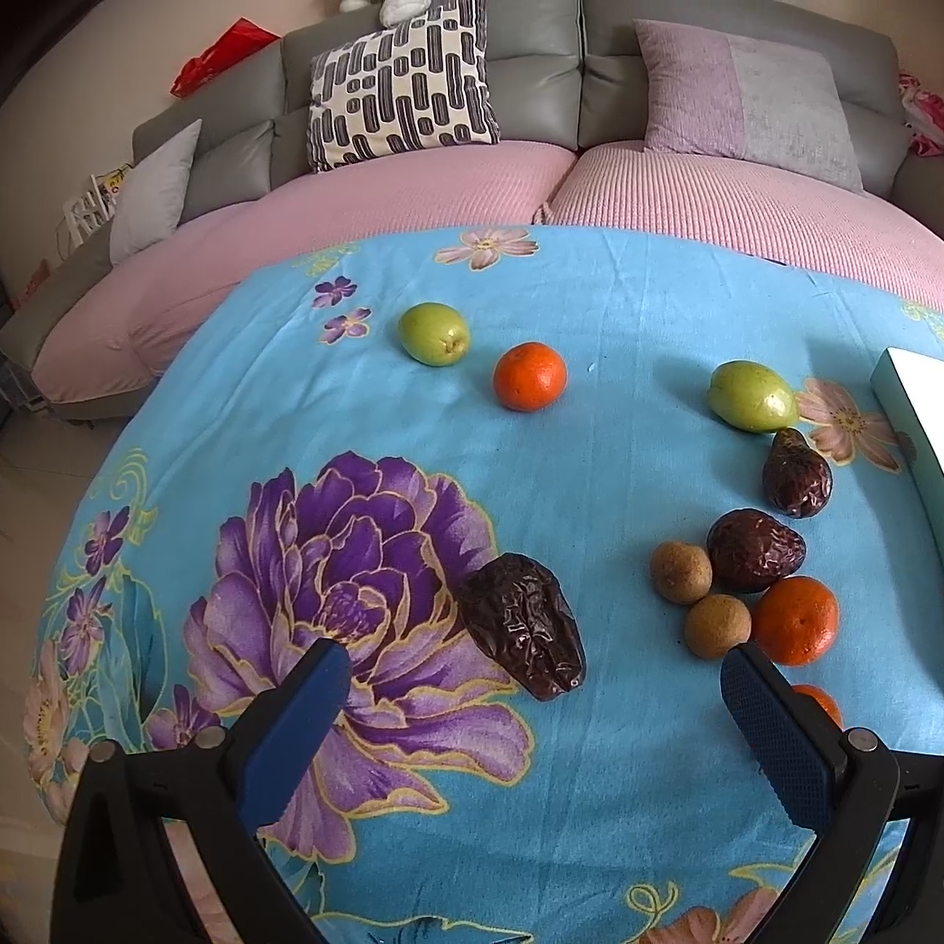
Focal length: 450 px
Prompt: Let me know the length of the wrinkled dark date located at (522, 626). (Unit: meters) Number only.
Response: 0.053

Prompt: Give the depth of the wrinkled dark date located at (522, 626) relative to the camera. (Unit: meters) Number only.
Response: 0.148

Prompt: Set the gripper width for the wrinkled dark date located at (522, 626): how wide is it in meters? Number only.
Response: 0.034

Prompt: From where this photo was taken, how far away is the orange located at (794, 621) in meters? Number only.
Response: 0.143

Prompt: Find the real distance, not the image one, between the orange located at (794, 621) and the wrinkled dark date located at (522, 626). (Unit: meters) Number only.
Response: 0.102

